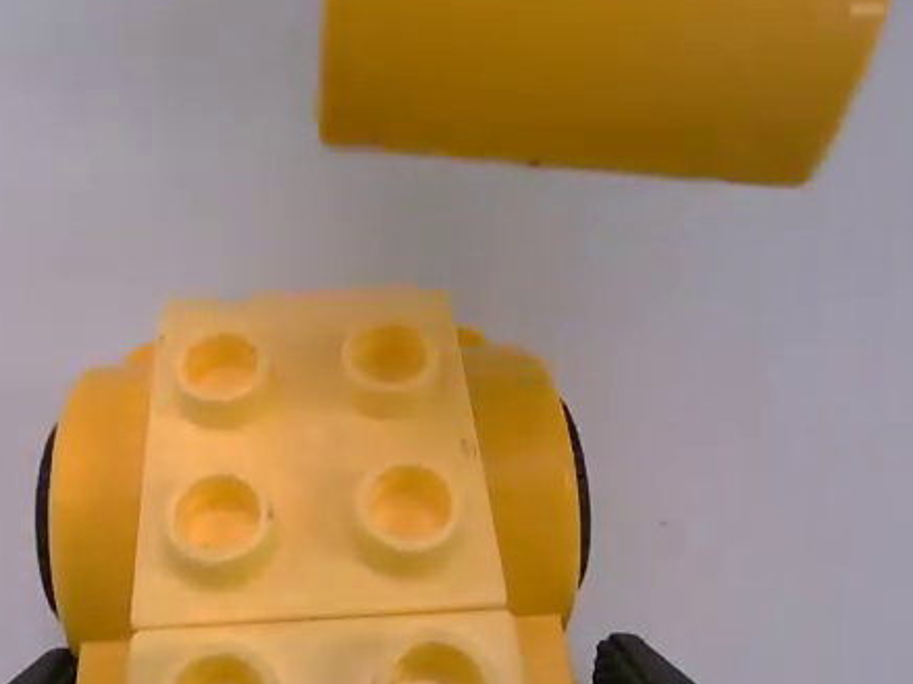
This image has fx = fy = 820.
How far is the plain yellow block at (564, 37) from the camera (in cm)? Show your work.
Actual size ≈ 3.2 cm
Endpoints: (323, 37), (876, 37)
Apparent size = 876 - 323 = 553 px
Distance from the camera = focal length × actual size / apparent size = 820 × 3.2 / 553 = 4.7 cm
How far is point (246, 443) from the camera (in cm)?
7.3
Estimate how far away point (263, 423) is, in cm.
7.4
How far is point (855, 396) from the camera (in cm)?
13.3
